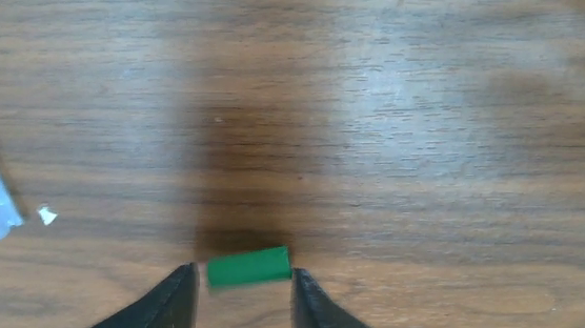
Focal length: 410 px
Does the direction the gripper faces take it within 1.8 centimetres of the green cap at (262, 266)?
yes
